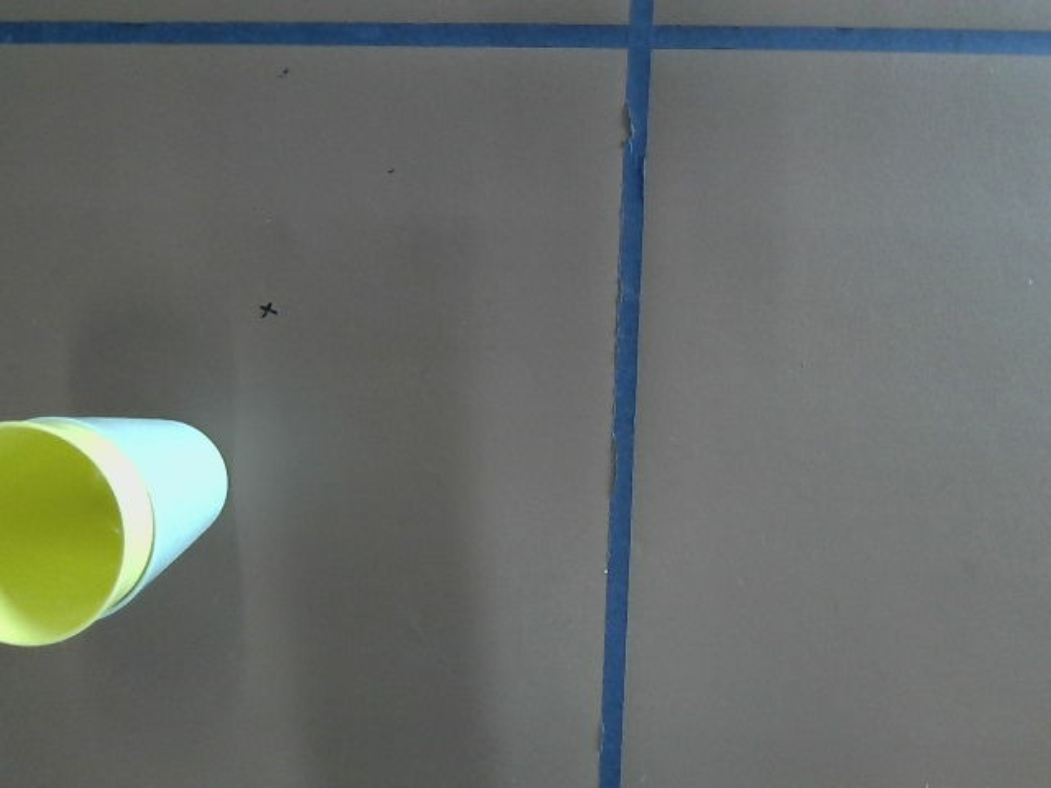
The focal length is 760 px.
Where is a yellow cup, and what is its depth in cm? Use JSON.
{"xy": [74, 496], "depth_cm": 33.0}
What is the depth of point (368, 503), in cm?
35.2
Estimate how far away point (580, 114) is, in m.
0.335
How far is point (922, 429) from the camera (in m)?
0.339
